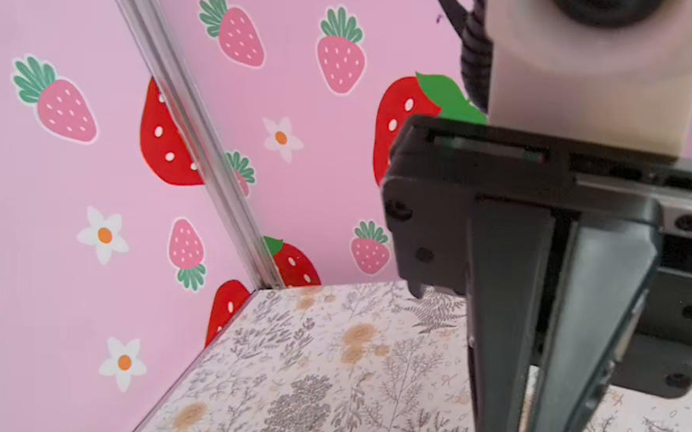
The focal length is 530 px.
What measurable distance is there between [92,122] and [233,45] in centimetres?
19.7

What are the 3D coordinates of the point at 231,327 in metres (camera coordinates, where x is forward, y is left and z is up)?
(0.826, 0.163, -0.161)

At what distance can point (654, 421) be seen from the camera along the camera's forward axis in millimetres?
412

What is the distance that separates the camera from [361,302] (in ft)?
2.520

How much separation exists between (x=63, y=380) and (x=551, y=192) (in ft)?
2.191

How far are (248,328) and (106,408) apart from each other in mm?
197

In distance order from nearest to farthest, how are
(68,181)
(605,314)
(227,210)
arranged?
(605,314) < (68,181) < (227,210)

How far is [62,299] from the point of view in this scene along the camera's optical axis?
2.219 feet

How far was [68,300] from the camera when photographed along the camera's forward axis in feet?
2.239

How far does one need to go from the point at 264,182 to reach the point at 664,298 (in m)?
0.789

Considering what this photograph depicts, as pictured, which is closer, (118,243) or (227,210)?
(118,243)

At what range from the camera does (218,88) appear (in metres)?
0.847

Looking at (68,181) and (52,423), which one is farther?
(68,181)

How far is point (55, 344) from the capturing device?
65.9 cm

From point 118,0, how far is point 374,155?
0.363 m

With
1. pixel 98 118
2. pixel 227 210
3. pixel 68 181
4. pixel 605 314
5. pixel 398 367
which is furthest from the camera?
pixel 227 210

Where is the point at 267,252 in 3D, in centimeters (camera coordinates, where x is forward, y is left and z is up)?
(94.9, 12.4, -6.6)

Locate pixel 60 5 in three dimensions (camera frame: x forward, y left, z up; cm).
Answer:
(74.6, 31.1, 21.3)

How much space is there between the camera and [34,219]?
0.672m

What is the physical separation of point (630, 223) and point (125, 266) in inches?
28.47

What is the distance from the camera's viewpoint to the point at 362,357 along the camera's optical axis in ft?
2.138

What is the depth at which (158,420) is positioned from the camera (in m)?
0.683

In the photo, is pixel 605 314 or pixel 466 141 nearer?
pixel 605 314
